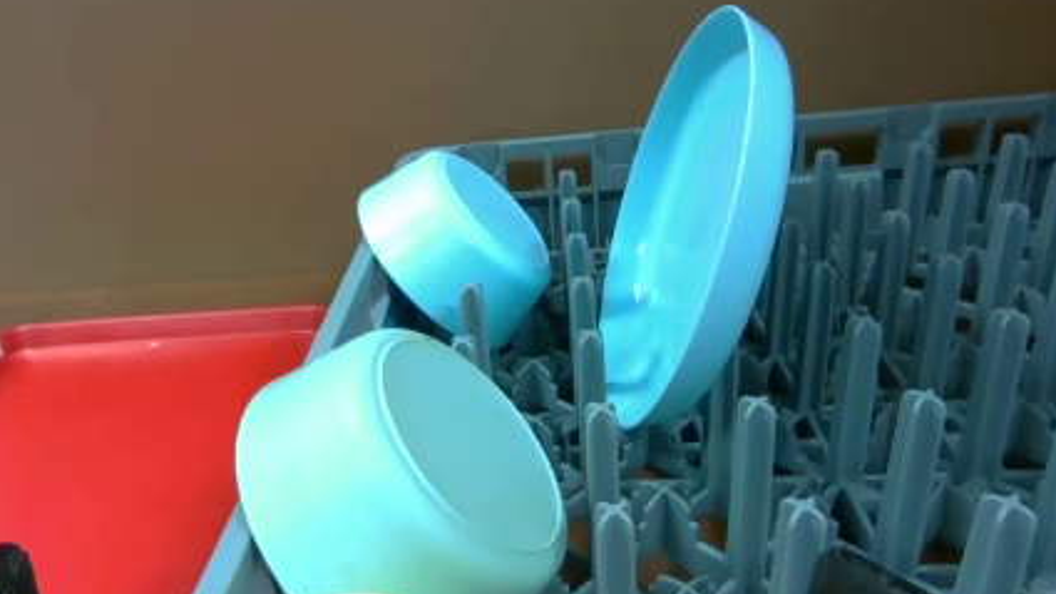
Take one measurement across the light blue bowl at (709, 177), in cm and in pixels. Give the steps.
Real size ≈ 15.8 cm
Edge pixels: (643, 422), (753, 20)
Apparent size = √((753 - 643)² + (422 - 20)²) = 417 px
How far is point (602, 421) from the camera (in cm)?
28.3
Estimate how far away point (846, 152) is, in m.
0.542
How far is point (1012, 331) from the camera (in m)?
0.305
